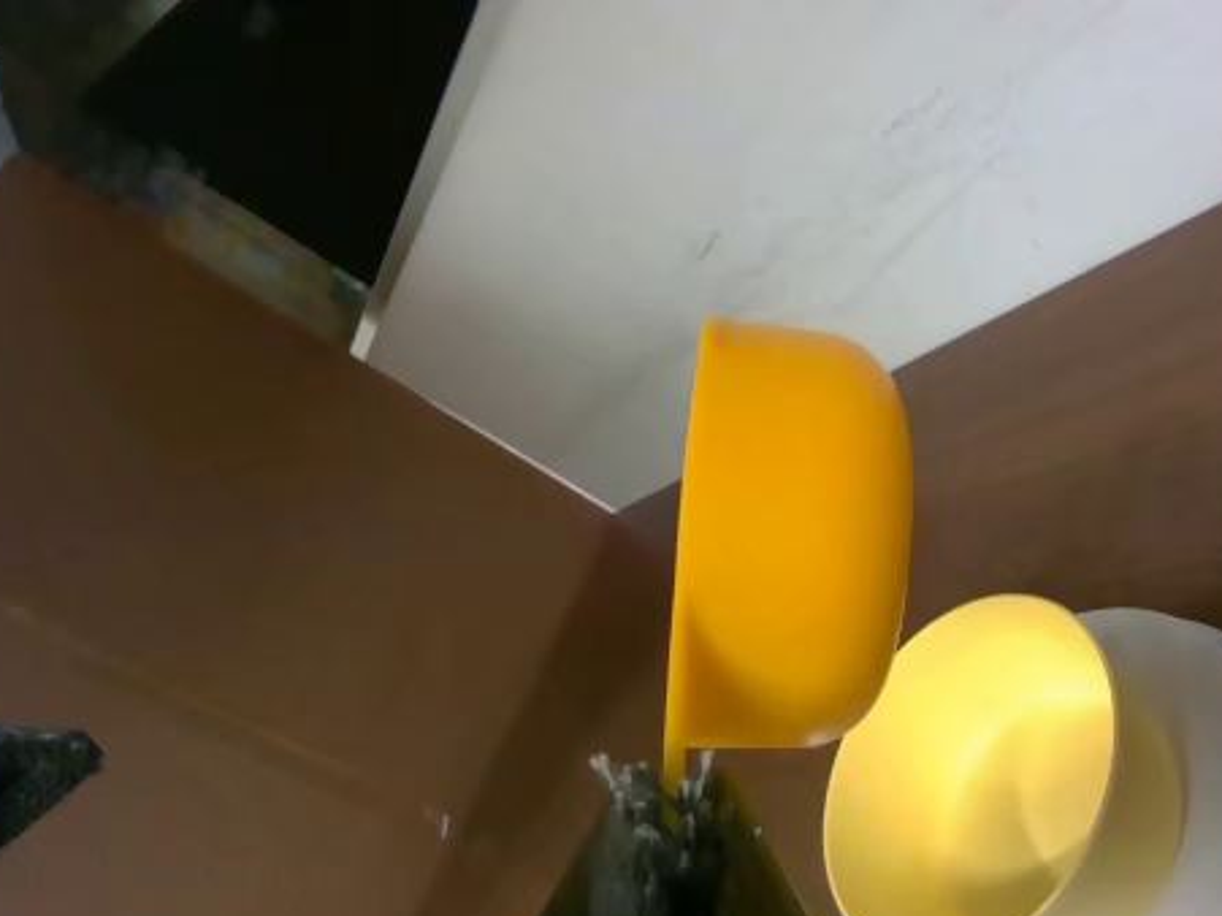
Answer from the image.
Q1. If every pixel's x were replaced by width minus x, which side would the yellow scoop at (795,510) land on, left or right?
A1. Left

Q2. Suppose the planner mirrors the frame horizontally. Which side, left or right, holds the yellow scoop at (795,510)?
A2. Left

